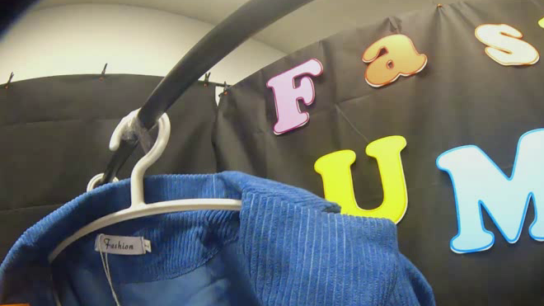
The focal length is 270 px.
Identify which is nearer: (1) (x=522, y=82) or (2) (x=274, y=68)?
(1) (x=522, y=82)

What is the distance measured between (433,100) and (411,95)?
3.03 inches

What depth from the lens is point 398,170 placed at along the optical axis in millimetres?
659

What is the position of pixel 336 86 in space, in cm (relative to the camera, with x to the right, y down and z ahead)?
(22.2, -28.9, 93.4)

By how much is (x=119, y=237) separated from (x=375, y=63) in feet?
3.06

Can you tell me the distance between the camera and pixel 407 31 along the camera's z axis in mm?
794

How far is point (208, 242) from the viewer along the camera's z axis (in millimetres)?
177

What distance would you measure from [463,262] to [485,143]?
345mm

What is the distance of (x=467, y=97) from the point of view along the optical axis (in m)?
0.58

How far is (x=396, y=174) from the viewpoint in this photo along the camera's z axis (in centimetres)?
66.0

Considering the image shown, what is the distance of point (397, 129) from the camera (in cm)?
71.0

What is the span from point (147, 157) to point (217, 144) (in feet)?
3.65

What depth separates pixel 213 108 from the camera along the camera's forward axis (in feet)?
4.71

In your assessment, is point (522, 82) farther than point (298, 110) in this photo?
No

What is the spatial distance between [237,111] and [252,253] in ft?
3.94

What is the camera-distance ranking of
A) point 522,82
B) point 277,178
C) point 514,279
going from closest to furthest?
point 514,279
point 522,82
point 277,178

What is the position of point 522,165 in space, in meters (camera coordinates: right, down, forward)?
(0.553, -0.012, 0.396)

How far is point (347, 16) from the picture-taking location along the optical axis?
2209 mm

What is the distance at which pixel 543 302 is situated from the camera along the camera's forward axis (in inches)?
9.17

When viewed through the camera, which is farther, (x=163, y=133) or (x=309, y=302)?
(x=163, y=133)

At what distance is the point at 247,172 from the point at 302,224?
1.03m

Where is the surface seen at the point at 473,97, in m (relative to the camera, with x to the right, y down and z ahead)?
(0.529, -0.216, 0.564)

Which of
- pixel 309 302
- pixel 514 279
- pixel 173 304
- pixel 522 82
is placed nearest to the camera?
pixel 309 302
